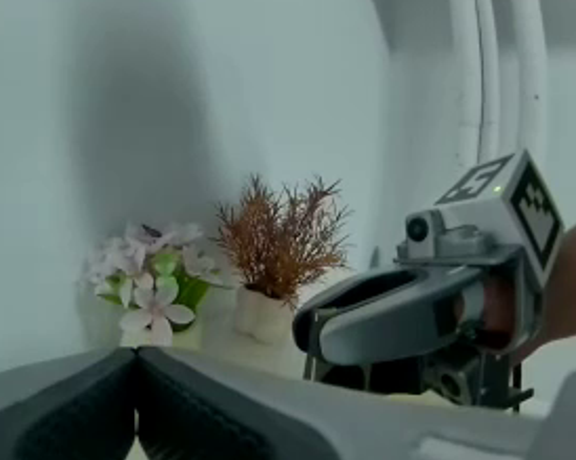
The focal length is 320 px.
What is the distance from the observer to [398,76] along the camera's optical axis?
1.22 metres

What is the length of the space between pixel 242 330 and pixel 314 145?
45.5cm

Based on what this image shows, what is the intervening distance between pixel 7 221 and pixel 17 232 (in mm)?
18

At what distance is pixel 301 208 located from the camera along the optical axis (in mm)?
484

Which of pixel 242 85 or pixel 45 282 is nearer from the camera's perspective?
pixel 45 282

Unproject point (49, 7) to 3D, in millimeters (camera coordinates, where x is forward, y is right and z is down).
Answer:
(235, -244, -261)

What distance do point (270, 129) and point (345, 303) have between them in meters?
0.47

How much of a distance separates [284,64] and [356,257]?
0.72m

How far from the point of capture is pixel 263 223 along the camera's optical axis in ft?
1.64

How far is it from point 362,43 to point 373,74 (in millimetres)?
118

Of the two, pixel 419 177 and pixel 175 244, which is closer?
pixel 175 244

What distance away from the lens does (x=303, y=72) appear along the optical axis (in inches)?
27.34

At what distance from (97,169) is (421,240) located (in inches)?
13.59

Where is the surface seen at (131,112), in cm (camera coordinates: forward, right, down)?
(35.9, -19.3, -15.6)

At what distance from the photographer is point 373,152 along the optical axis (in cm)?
112.6

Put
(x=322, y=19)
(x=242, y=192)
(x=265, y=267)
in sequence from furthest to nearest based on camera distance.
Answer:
(x=322, y=19)
(x=242, y=192)
(x=265, y=267)

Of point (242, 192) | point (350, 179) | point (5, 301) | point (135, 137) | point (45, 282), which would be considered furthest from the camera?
point (350, 179)

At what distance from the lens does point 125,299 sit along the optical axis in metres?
0.30

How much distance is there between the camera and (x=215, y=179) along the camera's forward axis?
0.51 metres

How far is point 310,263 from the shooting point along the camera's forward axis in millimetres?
528

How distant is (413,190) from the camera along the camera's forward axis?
4.176ft

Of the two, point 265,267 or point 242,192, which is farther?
point 242,192

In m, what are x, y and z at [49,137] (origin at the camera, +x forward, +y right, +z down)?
(0.273, -0.257, -0.105)
